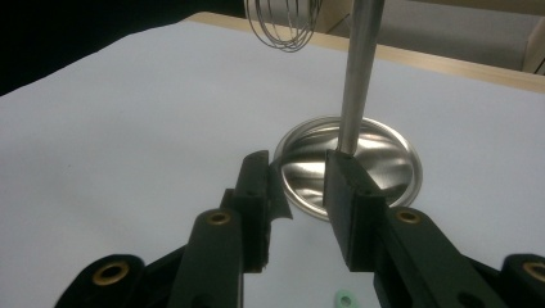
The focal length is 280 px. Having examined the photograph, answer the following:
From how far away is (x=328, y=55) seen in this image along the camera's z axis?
0.437 meters

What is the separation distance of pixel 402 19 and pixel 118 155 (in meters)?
2.157

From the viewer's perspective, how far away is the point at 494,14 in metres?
1.830

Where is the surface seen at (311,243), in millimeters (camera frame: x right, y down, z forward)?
(33, 75, 235)

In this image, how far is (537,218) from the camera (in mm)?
228

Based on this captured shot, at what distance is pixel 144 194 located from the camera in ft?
0.944

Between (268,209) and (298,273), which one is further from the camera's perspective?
(298,273)

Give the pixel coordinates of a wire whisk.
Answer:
(287, 25)

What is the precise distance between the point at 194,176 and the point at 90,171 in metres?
0.126

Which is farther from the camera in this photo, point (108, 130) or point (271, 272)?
point (108, 130)

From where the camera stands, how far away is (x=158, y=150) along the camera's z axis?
0.330 m

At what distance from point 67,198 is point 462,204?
38.8cm

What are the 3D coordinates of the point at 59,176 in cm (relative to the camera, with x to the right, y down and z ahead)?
(-24.2, 2.6, 31.6)

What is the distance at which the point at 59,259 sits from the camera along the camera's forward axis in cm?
24.7

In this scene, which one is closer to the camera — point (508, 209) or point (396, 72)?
point (508, 209)

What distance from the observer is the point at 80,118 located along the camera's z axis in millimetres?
388

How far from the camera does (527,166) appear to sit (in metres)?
0.264

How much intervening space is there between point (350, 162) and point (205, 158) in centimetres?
24.3
